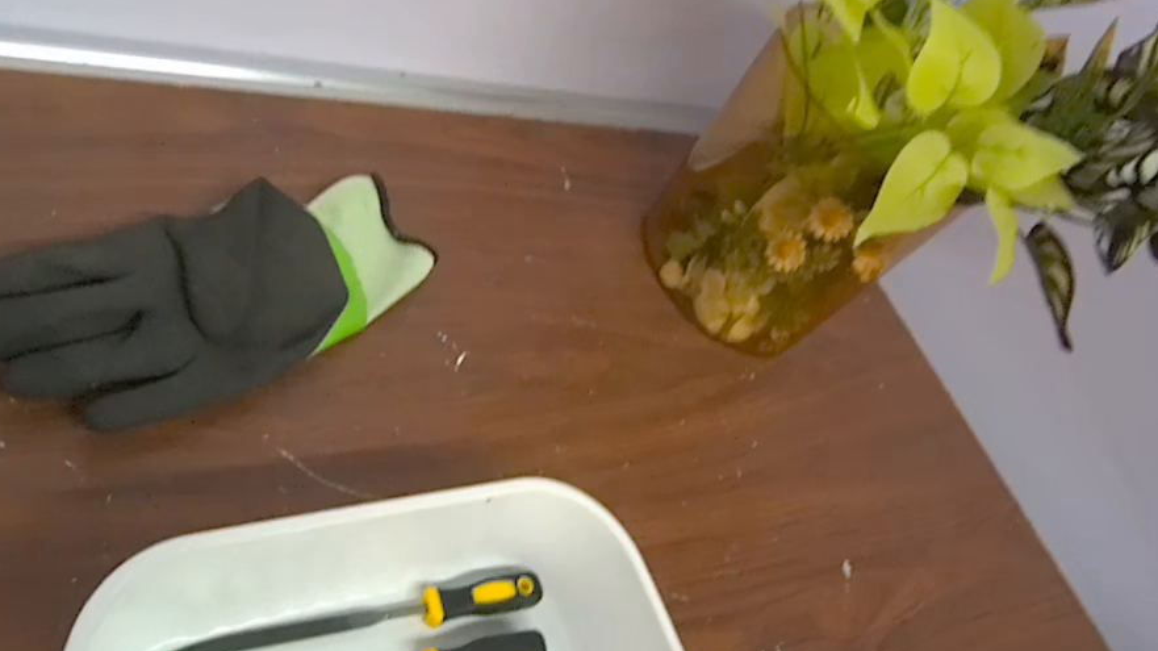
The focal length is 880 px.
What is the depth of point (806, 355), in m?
0.656
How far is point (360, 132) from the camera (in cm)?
57.3
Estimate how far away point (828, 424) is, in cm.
62.5
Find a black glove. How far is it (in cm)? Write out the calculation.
Location: (143, 324)
Edge pixels: (3, 364), (339, 260)
Apparent span = sqrt((339 - 3)**2 + (364 - 260)**2) = 352 px
Physical span ~ 16.9 cm
Depth = focal length * physical span / apparent span = 880 * 16.9 / 352 = 42.2 cm
